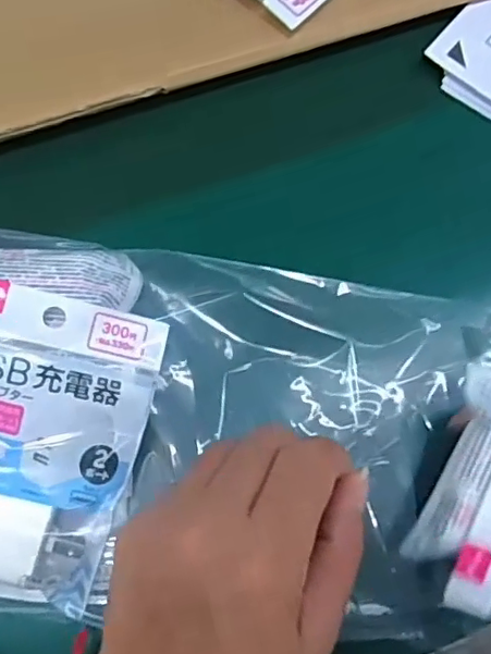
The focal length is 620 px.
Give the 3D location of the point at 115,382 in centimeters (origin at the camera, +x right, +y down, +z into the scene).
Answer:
(-5.7, 2.4, 26.9)

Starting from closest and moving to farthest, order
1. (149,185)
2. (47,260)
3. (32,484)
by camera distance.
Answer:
(32,484) → (47,260) → (149,185)

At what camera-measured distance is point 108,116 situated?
344 millimetres

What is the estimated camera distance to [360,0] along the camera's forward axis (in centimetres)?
36.4

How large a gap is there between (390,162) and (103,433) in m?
0.245

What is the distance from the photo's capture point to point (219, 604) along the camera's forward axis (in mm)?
184

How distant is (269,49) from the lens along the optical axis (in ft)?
1.155

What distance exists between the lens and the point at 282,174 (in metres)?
0.378

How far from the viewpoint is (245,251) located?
14.97 inches

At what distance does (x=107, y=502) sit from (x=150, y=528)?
2.50 inches

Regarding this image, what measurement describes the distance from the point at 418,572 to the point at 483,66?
0.291m

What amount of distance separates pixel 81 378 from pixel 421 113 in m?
0.262

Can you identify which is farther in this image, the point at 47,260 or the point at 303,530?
the point at 47,260

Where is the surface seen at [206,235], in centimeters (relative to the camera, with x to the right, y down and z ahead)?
(-2.4, -5.5, 37.0)

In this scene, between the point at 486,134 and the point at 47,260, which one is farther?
the point at 486,134

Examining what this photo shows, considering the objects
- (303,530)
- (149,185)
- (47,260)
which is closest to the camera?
(303,530)

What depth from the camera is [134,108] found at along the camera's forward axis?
34.7 cm

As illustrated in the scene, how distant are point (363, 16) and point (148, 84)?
131 millimetres

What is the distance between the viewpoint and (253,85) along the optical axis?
14.12 inches

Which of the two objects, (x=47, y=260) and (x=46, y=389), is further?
(x=47, y=260)

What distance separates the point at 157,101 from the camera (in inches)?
13.74

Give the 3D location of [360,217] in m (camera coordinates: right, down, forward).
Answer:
(0.073, -0.070, 0.399)
